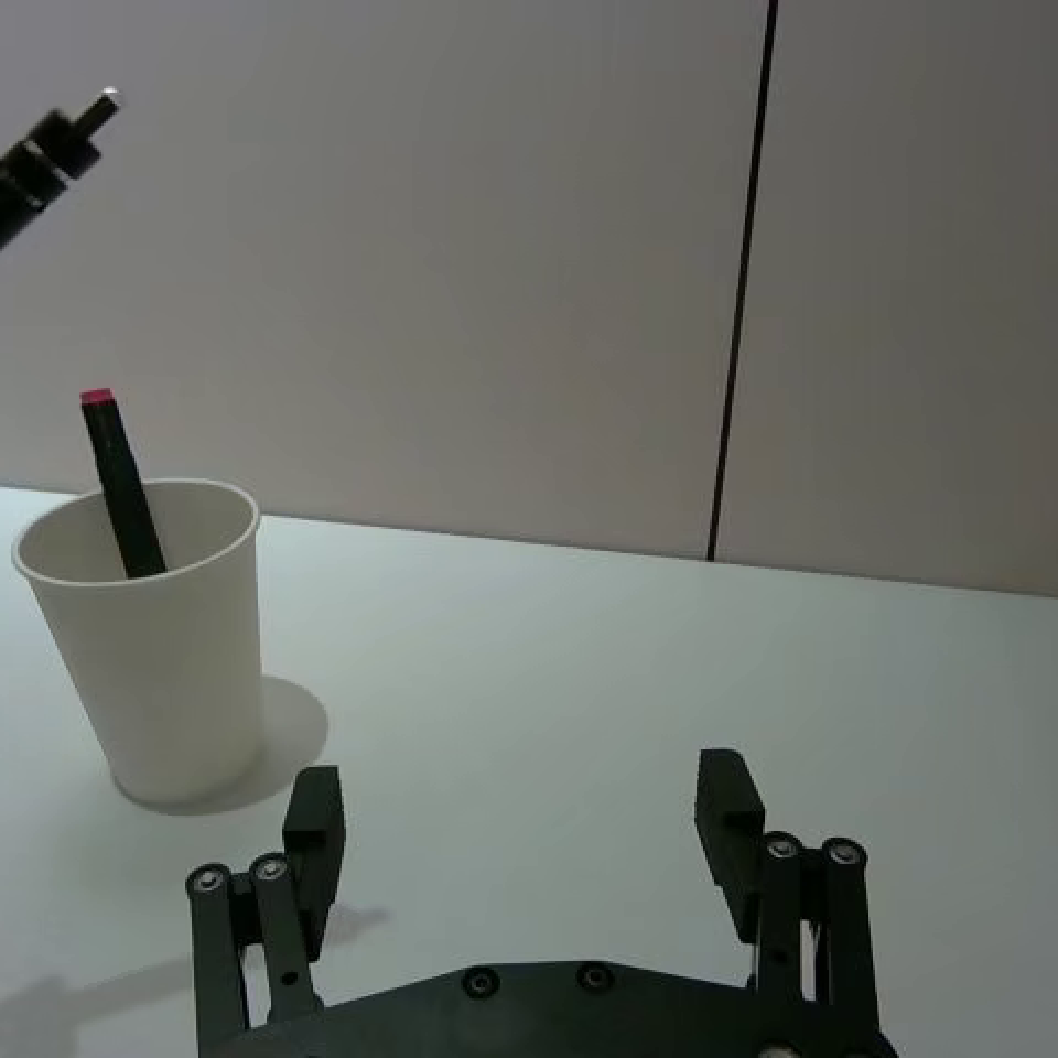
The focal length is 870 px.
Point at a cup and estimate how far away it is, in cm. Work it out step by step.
Position in the image: (162, 655)
Edge pixels: (72, 678), (256, 593)
Size in the image = sqrt((256 - 72)^2 + (678 - 593)^2) = 203 px
True size ≈ 7.3 cm
Depth = focal length * true size / size in the image = 870 * 7.3 / 203 = 31.3 cm
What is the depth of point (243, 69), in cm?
46.1
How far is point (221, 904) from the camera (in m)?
0.14
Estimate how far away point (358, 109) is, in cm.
45.5
